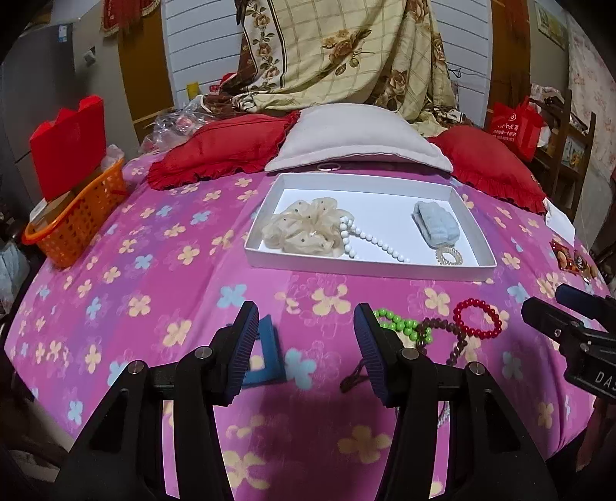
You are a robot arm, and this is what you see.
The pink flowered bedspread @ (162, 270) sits 30.9 cm from the camera.
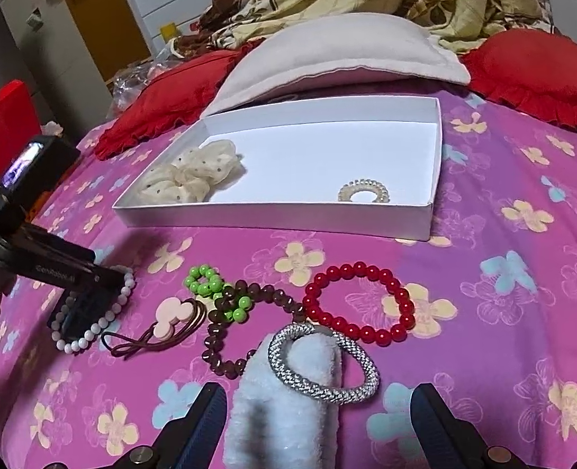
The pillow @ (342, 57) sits 43.4 cm from the camera.
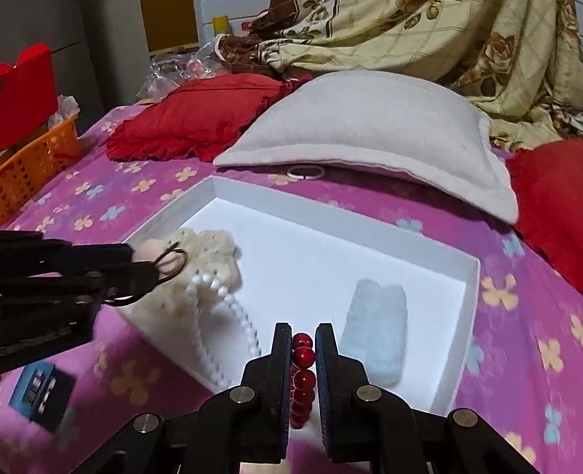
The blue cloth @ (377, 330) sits 20.6 cm from the camera.
